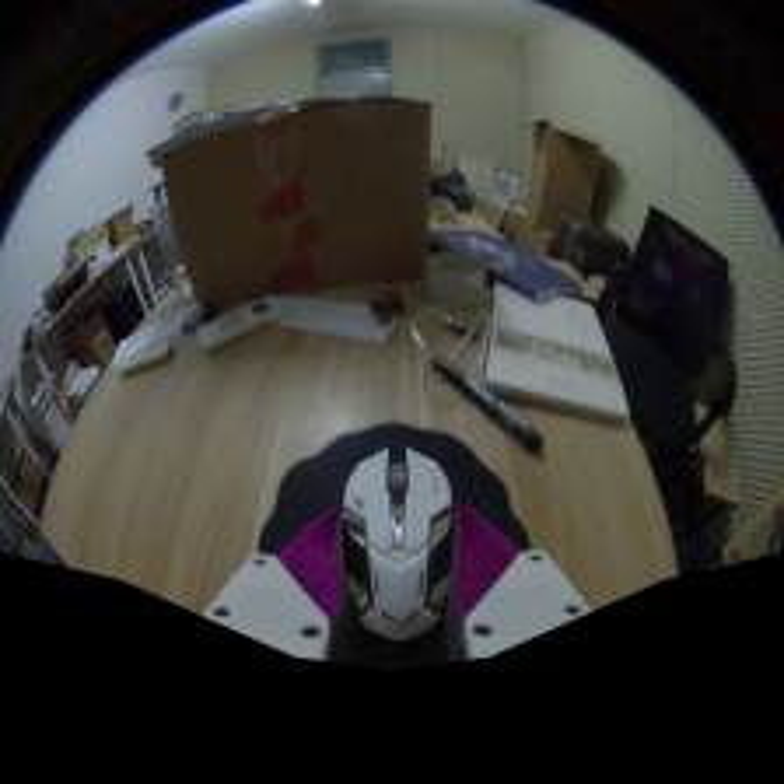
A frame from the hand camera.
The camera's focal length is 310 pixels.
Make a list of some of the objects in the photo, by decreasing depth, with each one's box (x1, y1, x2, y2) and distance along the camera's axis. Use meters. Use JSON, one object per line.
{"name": "cardboard box", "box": [504, 206, 553, 259], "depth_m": 1.917}
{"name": "blue book", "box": [430, 231, 581, 301], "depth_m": 0.483}
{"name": "white paper sheet", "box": [112, 308, 192, 368], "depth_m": 0.440}
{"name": "white paper sheet", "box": [276, 298, 396, 343], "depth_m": 0.427}
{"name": "white remote control", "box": [196, 298, 280, 354], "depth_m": 0.396}
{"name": "cardboard box", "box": [161, 98, 430, 308], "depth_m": 0.357}
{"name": "white book", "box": [486, 284, 630, 420], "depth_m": 0.329}
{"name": "black pen", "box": [434, 360, 542, 452], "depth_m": 0.273}

